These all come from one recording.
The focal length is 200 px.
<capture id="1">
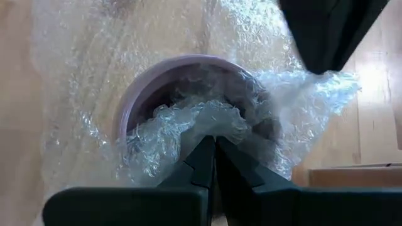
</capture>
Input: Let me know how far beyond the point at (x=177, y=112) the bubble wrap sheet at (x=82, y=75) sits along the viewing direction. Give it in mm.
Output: 41 mm.
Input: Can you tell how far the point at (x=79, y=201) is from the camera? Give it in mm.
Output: 33 mm.
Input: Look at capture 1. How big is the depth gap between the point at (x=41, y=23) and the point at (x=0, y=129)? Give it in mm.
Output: 24 mm.
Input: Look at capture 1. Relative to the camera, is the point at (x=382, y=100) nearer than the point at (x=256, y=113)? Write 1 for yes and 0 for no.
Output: 0
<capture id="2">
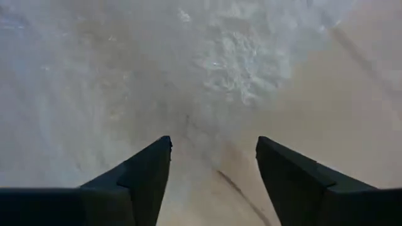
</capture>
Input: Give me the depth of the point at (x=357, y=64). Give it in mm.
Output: 98 mm.
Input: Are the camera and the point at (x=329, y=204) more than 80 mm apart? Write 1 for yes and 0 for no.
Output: 0
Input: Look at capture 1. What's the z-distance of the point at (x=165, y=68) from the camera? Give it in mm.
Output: 110 mm.
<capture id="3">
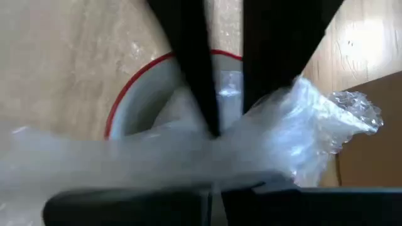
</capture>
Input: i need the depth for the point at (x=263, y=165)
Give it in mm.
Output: 73 mm.
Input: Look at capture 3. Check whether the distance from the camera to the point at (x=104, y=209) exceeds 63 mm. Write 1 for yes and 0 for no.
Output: 0
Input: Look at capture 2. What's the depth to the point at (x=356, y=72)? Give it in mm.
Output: 99 mm.
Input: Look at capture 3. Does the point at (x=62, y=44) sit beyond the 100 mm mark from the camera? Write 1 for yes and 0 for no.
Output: 1
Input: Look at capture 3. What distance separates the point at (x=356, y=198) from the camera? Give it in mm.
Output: 34 mm.
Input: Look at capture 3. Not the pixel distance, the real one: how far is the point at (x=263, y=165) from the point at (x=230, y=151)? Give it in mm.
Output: 15 mm.
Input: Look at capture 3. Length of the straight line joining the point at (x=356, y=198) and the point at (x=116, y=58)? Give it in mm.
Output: 165 mm.
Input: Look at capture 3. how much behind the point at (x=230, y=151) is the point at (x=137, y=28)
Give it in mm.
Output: 80 mm.
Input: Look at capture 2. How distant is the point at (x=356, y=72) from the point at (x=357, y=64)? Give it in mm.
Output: 4 mm.
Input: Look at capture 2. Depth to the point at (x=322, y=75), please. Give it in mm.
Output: 103 mm.
